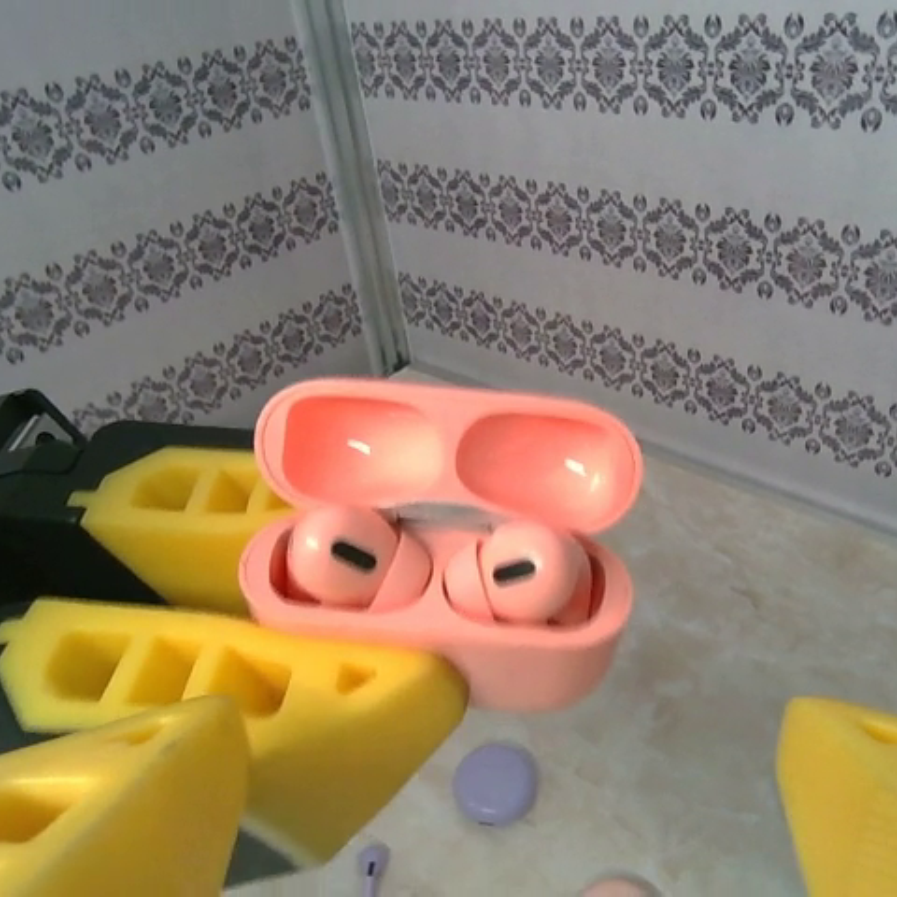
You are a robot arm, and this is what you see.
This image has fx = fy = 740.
I'd like to know the width of the purple case at x=499, y=782. (in mm) No need to be exact. Spell it out. fifty-one millimetres
The purple case at x=499, y=782 is how far from the camera, in mm? No need to be exact. Spell it out. four hundred forty-three millimetres
Estimate the real-world distance between the purple case at x=499, y=782 and the pink charging case at x=537, y=647. (in mm) No need to be exact. Spell it out. three hundred seventy-four millimetres
